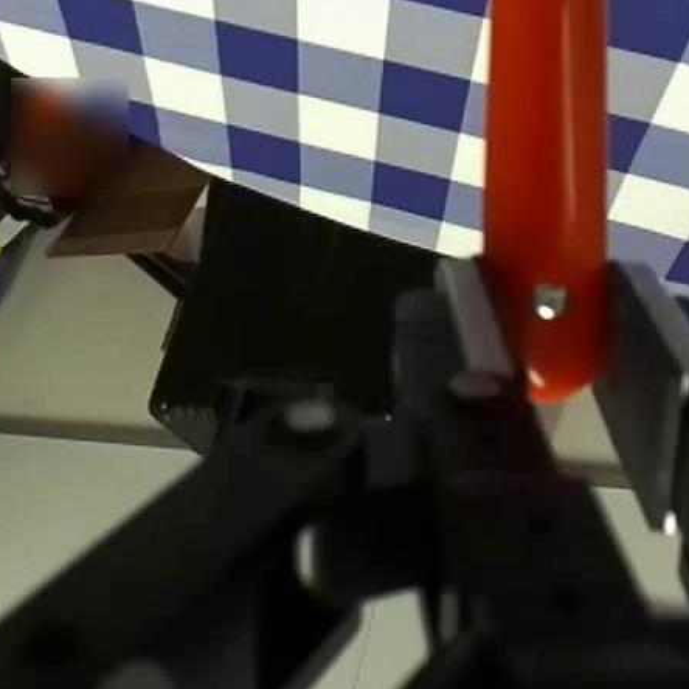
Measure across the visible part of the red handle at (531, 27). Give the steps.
Physical size ≈ 1.5 cm
Edges: (492, 27), (604, 27)
Size in pixels = 604 - 492 = 112 px
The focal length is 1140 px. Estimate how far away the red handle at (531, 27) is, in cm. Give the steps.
Depth = focal length × physical size / size in pixels = 1140 × 1.5 / 112 = 15.3 cm
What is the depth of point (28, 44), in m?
0.601
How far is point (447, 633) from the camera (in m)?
0.107
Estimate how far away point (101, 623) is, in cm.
9.2
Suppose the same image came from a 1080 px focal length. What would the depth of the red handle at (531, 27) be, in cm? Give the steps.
Depth = focal length × physical size / size in pixels = 1080 × 1.5 / 112 = 14.5 cm
